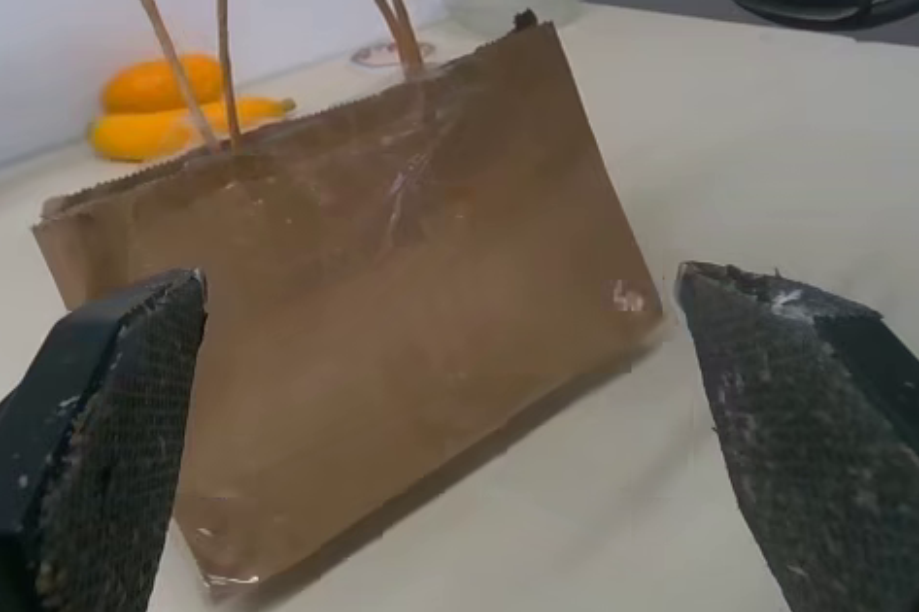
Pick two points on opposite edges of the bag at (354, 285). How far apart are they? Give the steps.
Physical size ≈ 12.9 cm
Edge pixels: (291, 123), (428, 476)
Size in pixels = √((428 − 291)² + (476 − 123)²) = 379 px
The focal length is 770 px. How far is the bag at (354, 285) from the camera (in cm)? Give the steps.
Depth = focal length × physical size / size in pixels = 770 × 12.9 / 379 = 26.2 cm
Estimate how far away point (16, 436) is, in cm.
6.4
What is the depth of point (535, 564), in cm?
24.3
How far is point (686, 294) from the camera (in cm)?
10.2
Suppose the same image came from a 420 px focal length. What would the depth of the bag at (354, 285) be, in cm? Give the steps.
Depth = focal length × physical size / size in pixels = 420 × 12.9 / 379 = 14.3 cm
